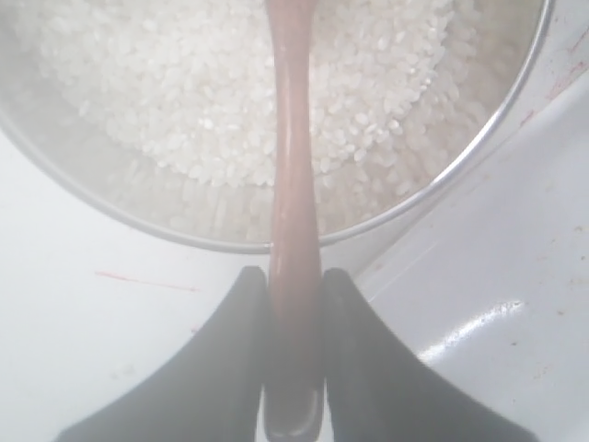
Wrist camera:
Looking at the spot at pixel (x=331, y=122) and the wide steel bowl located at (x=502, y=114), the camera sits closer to the wide steel bowl located at (x=502, y=114).
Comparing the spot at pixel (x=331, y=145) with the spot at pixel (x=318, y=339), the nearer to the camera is the spot at pixel (x=318, y=339).
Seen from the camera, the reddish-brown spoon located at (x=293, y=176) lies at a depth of 104 mm.
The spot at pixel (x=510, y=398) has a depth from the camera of 225 mm.
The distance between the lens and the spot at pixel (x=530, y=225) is 206 mm.
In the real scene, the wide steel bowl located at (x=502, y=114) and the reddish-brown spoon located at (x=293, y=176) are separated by 57 mm, point to point.
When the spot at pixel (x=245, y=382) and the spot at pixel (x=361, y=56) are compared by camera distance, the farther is the spot at pixel (x=361, y=56).
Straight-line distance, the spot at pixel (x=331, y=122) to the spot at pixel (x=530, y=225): 121 mm.
